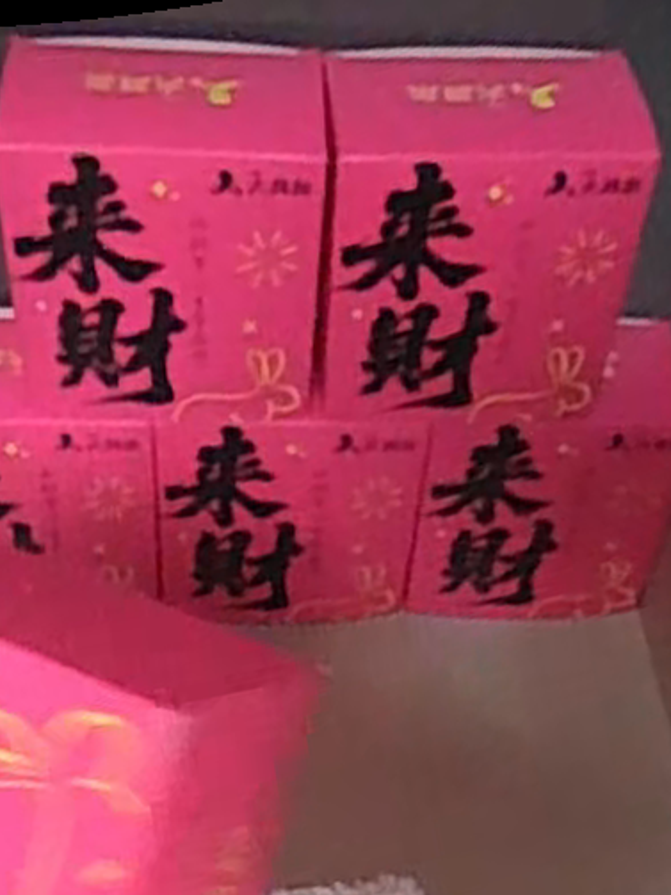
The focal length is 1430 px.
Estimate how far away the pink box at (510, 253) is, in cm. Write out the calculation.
Edge pixels: (489, 51), (489, 406)
Real size ≈ 12.3 cm
Size in pixels = 406 − 51 = 355 px
Distance from the camera = focal length × real size / size in pixels = 1430 × 12.3 / 355 = 49.5 cm
